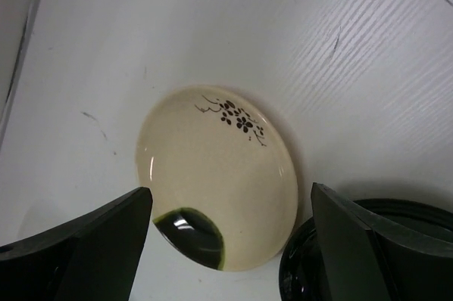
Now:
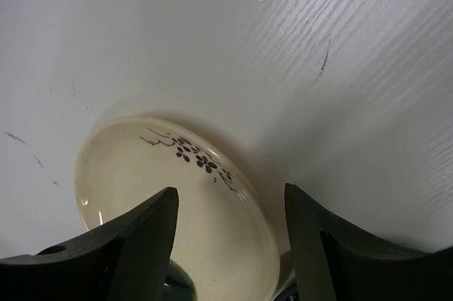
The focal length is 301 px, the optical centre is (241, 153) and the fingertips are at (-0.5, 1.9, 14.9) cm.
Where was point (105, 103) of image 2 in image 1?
[169, 81]
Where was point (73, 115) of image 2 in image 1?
[141, 93]
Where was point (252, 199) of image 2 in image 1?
[278, 151]
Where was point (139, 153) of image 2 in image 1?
[191, 119]
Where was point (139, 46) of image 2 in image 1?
[202, 37]
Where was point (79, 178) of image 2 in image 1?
[140, 141]
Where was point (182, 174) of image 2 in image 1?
[224, 135]
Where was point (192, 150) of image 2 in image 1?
[234, 113]
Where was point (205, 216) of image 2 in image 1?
[239, 171]
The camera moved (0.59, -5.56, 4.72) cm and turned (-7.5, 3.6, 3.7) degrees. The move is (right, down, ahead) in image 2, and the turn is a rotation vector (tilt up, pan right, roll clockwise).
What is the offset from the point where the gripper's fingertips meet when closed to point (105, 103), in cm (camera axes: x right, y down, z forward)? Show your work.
Same point in image 1: (169, 81)
Lens distortion: small
Corrected for the turn = (169, 81) rotated by (7.5, -3.6, -3.7) degrees = (139, 42)
Shift in y = 42 - 103 = -61 px
Pixels from centre = 42 - 153 = -111 px
Depth = (focal length * move down - pixels from centre * move ahead) / shift = (301 * (-5.56) - (-111) * 4.72) / (-61) = (-1673.56 - (-523.92)) / (-61) = -1149.64 / (-61) = 18.8 cm
Right of the camera = (x - centre x) * depth / focal length = (105 - 241) * 18.8 / 301 = -8.5 cm
Down from the camera = (y - centre y) * depth / focal length = (103 - 153) * 18.8 / 301 = -3.1 cm
Offset = (right, down, depth) - fingertips = (-8.5, -3.1, 18.8) - (-0.5, 1.9, 14.9) = (-8.0, -5.0, 3.9) cm
Between the fingers? no
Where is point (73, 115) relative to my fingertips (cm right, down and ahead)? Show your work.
Same point in image 1: (141, 93)
Lens distortion: small
Corrected for the turn = (141, 93) rotated by (7.5, -3.6, -3.7) degrees = (110, 56)
Shift in y = 56 - 115 = -59 px
Pixels from centre = 56 - 153 = -97 px
Depth = (focal length * move down - pixels from centre * move ahead) / shift = (301 * (-5.56) - (-97) * 4.72) / (-59) = (-1673.56 - (-457.84)) / (-59) = -1215.72 / (-59) = 20.6 cm
Right of the camera ≈ -11.7 cm
Down from the camera ≈ -2.6 cm
Offset = (right, down, depth) - fingertips = (-11.7, -2.6, 20.6) - (-0.5, 1.9, 14.9) = (-11.2, -4.5, 5.7) cm
Between the fingers? no
